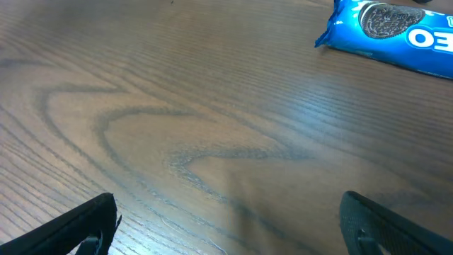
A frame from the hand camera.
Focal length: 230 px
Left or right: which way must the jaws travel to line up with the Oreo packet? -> right
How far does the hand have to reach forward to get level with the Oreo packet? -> 12.8 cm
